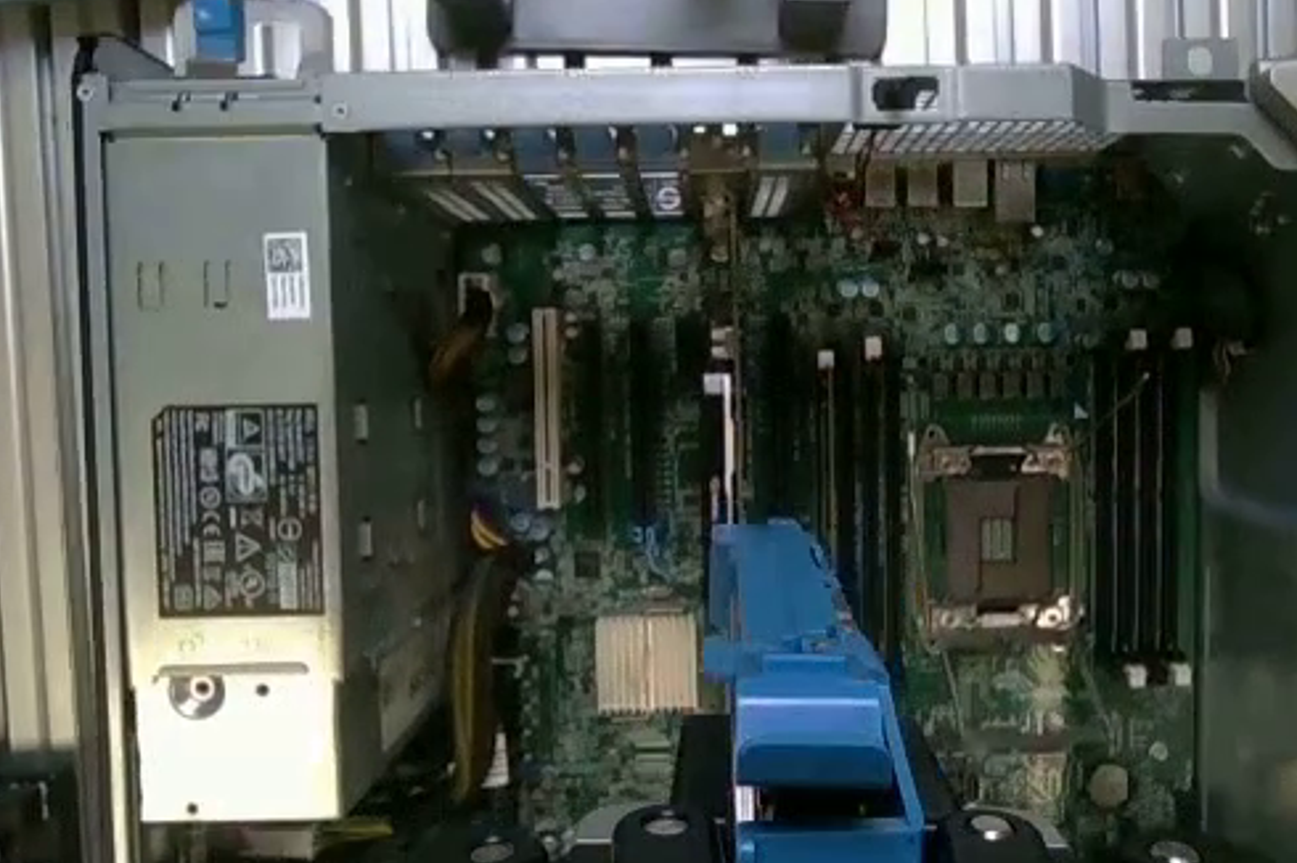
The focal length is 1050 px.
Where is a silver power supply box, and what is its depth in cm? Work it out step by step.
Pixel: (276, 297)
Endpoints: (279, 136), (279, 819)
Apparent span = 819 - 136 = 683 px
Real span ≈ 20.8 cm
Depth = focal length × real span / apparent span = 1050 × 20.8 / 683 = 32.0 cm
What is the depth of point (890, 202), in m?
0.445
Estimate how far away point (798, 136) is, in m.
0.343
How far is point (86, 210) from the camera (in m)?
0.305
